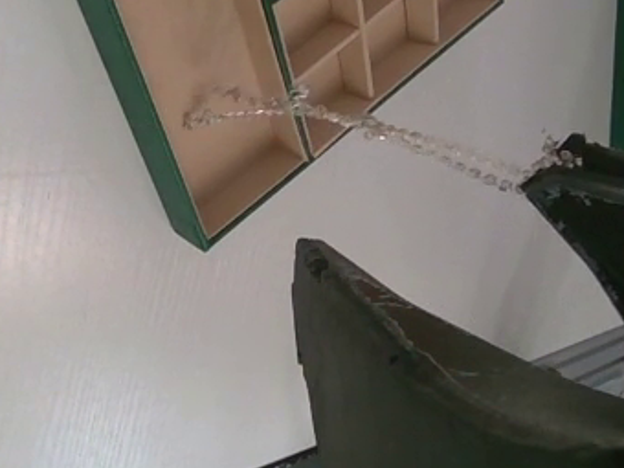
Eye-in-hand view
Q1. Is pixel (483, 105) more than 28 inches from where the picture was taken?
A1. No.

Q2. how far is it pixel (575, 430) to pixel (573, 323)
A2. Roughly 755 millimetres.

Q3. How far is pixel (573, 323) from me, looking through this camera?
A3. It's roughly 790 millimetres from the lens.

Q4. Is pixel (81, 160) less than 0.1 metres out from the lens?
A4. No.

